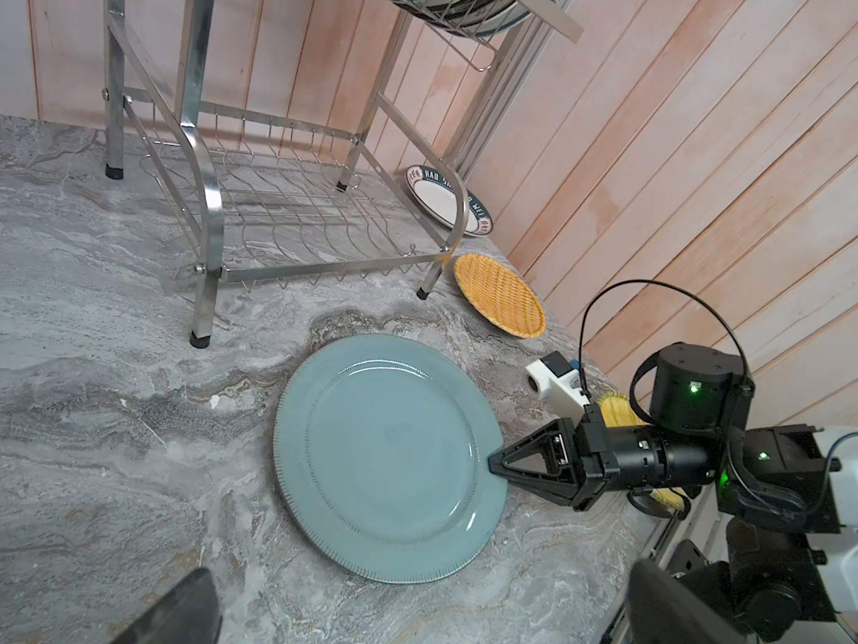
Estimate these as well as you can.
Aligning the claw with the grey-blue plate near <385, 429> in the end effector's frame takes 4cm left and 16cm down.
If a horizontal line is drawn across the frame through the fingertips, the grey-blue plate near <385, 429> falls above it.
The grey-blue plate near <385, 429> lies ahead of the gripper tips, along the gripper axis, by 27cm.
